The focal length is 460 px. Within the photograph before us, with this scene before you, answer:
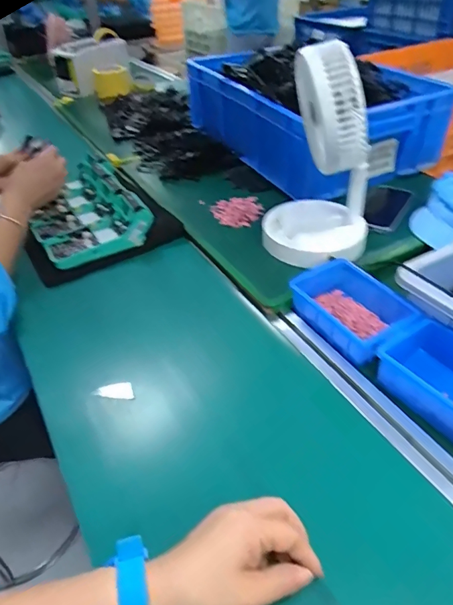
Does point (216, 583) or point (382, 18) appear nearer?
point (216, 583)

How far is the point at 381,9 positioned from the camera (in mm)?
1439

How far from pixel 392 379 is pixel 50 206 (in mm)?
612

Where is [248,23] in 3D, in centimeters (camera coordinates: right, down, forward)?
(8.5, -105.4, 172.5)

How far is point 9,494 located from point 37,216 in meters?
0.878

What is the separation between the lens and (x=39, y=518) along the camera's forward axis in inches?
50.57

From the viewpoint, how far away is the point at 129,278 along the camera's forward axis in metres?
0.709

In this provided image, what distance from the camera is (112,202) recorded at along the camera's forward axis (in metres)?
0.715

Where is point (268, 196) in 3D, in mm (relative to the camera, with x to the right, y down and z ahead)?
(80, -203, 873)

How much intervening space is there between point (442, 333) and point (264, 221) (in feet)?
1.029

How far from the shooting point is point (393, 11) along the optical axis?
141.4cm

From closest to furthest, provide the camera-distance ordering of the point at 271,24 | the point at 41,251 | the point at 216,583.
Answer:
the point at 216,583
the point at 41,251
the point at 271,24

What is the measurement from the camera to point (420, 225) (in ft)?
2.418

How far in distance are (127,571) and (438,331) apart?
0.405 meters

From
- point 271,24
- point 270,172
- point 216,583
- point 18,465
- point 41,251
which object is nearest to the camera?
point 216,583

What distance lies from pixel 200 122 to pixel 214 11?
105.9 cm

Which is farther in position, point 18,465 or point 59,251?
point 18,465

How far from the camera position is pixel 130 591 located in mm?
336

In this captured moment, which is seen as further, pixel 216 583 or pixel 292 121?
pixel 292 121

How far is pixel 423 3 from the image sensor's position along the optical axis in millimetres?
1341

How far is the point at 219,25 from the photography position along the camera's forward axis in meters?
1.796

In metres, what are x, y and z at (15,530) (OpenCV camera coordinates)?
(-0.584, 0.629, 1.262)

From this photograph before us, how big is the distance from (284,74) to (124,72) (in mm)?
512
